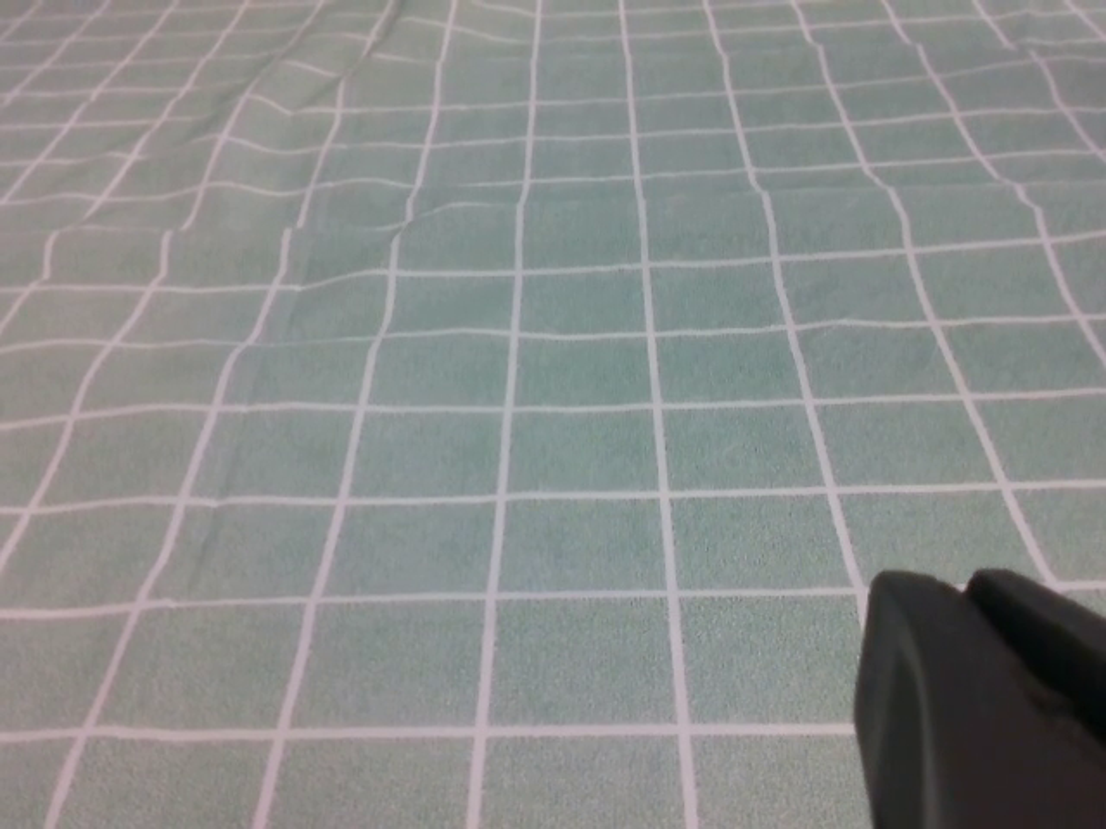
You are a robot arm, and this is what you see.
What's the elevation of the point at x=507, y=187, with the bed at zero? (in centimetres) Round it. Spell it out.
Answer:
zero centimetres
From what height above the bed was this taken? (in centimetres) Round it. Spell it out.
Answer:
twenty-two centimetres
